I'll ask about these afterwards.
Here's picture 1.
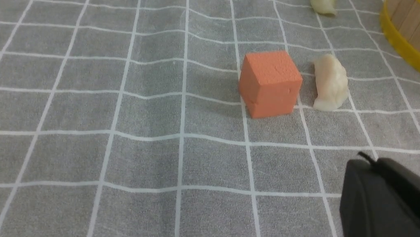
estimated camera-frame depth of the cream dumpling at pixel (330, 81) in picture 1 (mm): 316
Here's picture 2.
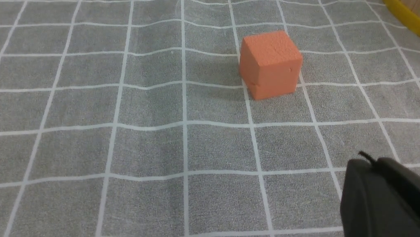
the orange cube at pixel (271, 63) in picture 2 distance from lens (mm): 266
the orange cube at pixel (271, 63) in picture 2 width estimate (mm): 53
